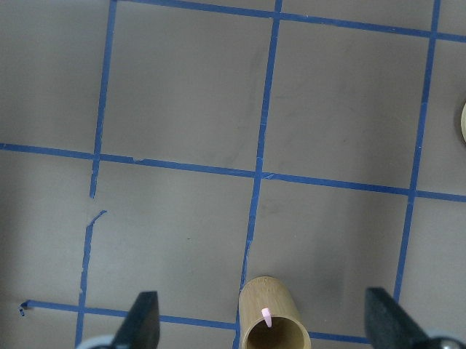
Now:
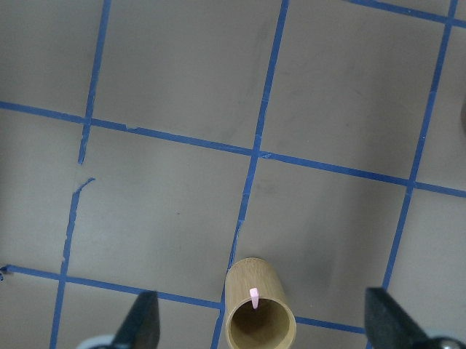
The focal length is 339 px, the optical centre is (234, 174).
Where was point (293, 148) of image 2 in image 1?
[294, 167]
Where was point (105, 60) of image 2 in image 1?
[110, 98]
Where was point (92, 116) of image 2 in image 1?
[101, 152]
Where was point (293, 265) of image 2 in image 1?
[304, 280]
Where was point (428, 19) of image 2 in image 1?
[412, 35]
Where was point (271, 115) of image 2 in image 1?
[270, 138]
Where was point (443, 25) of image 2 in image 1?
[428, 39]
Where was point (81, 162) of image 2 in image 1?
[92, 196]
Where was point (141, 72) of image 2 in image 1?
[144, 107]
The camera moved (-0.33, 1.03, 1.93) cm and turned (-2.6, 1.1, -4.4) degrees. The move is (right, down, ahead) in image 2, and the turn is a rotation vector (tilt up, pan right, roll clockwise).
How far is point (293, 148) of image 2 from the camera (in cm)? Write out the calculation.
Match in image 1: (294, 167)
Lens distortion: small
With the camera's turn undone = (294, 167) rotated by (2.6, -1.1, 4.4) degrees = (288, 156)
Disparity in y = 156 - 148 = 8 px, too small to triangulate
Depth by eye ≈ 49.2 cm
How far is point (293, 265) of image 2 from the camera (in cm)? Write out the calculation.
Match in image 1: (304, 280)
Lens distortion: small
With the camera's turn undone = (304, 280) rotated by (2.6, -1.1, 4.4) degrees = (289, 268)
Disparity in x = 289 - 293 = -4 px, too small to triangulate
Depth by eye ≈ 51.0 cm
